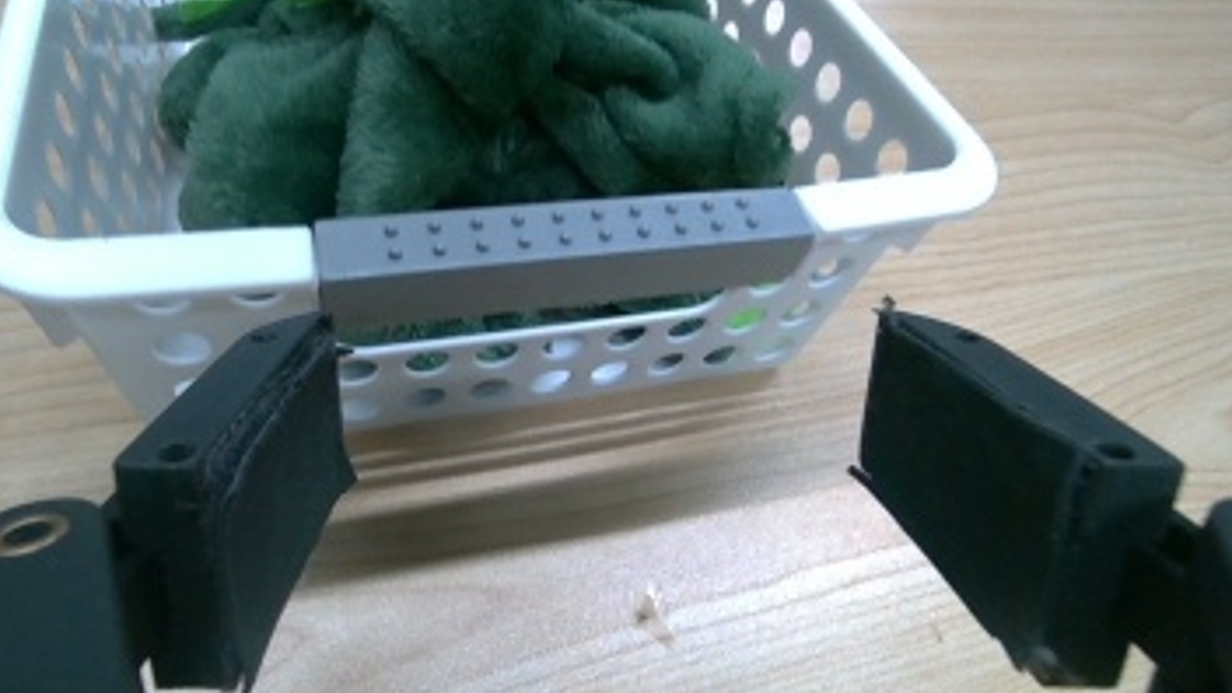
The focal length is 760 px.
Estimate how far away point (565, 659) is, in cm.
15.0
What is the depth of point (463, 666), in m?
0.147
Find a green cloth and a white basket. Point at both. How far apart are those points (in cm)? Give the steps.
Green cloth: pixel (470, 57), depth ≈ 14.3 cm
White basket: pixel (134, 288), depth ≈ 10.1 cm
Gap across the image ≈ 6.1 cm
Depth gap = 14.3 − 10.1 = 4.2 cm
Total distance = √(gap across the image² + depth gap²) = √(6.1² + 4.2²) = 7.4 cm
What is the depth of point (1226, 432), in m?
0.207
